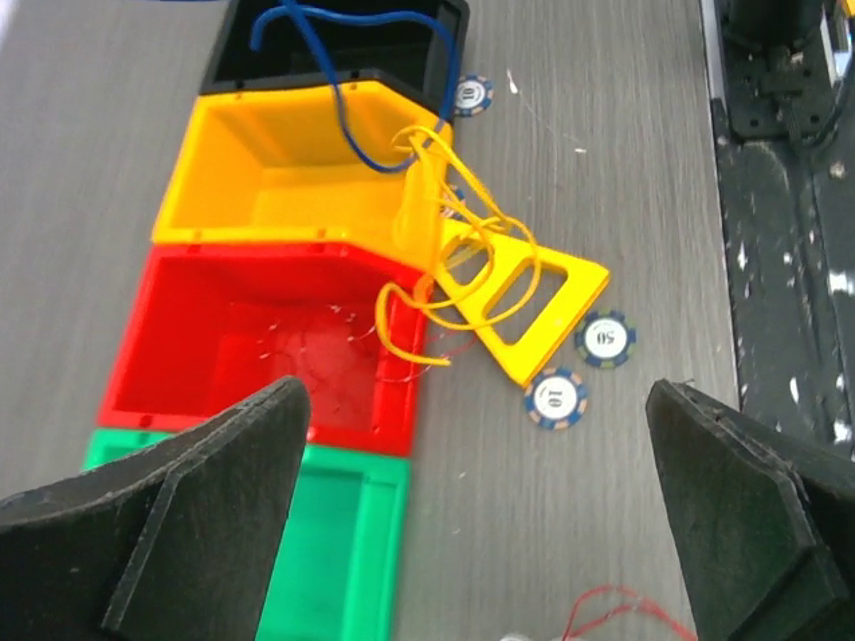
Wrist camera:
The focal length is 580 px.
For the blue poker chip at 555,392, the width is 42 mm.
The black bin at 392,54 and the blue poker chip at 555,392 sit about 331 mm from each other.
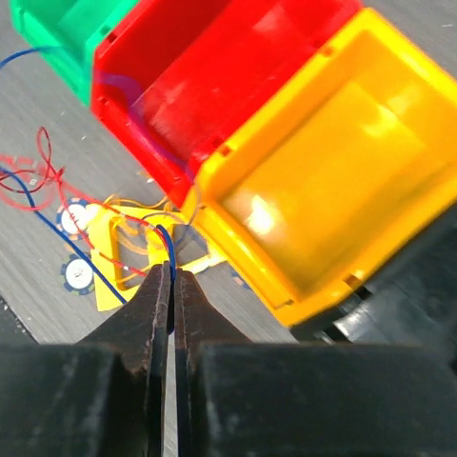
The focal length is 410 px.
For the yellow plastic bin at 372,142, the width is 120 mm.
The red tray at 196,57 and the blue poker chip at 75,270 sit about 222 mm from each other.
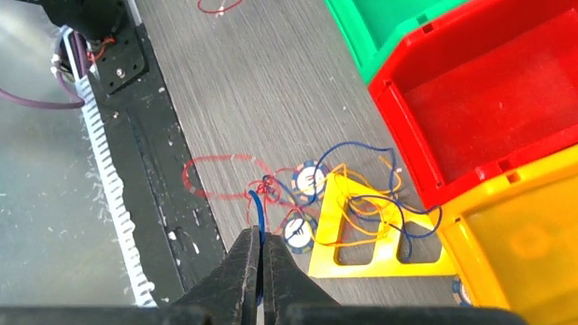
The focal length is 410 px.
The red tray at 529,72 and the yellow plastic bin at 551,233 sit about 132 mm from each other.
